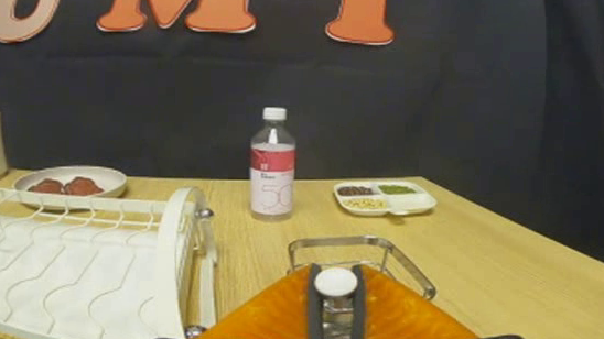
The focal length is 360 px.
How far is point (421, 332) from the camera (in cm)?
8.6
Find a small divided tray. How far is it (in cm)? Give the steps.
Location: (373, 198)
Opposite edges: (335, 197), (433, 197)
Span in pixels = 433 - 335 = 98 px
Physical span: about 17.1 cm
Distance = focal length * physical span / span in pixels = 360 * 17.1 / 98 = 62.8 cm
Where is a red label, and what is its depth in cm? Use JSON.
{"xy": [269, 160], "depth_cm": 48.0}
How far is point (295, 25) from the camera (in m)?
0.69
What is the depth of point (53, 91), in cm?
60.2
